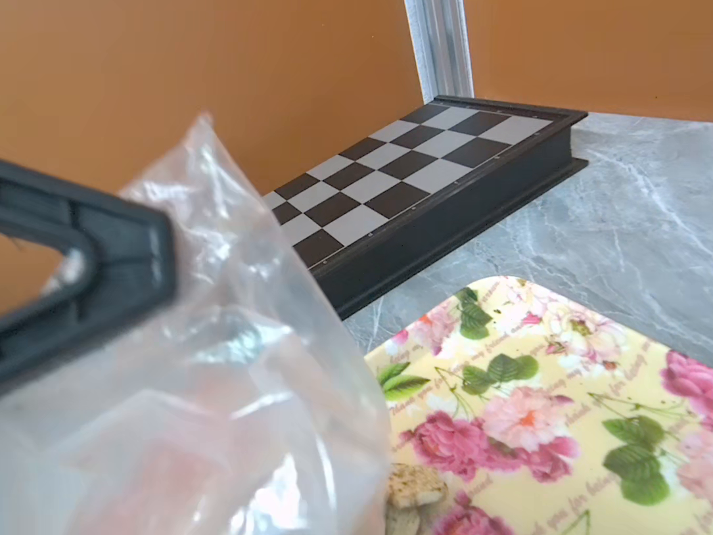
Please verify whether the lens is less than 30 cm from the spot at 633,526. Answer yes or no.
Yes.
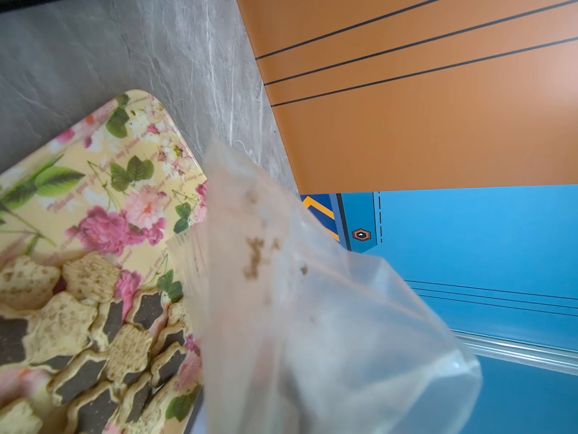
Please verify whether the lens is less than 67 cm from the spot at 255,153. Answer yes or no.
Yes.
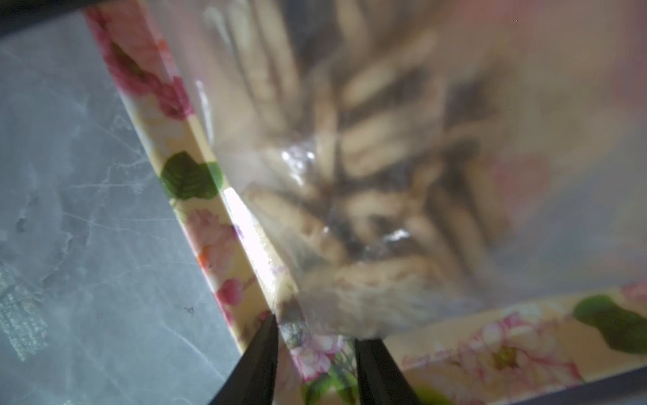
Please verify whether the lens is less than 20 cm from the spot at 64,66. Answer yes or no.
Yes.
